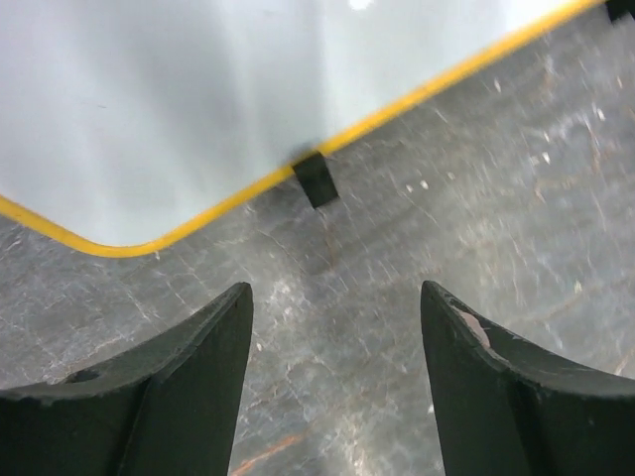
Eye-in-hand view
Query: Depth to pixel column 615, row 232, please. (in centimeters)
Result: 21.3 cm
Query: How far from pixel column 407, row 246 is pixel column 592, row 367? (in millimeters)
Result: 135 mm
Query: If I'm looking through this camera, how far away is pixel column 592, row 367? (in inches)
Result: 9.3 in
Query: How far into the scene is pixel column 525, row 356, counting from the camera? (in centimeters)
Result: 8.3 cm
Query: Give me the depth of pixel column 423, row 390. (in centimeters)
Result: 24.2 cm
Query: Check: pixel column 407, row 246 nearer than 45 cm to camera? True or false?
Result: true
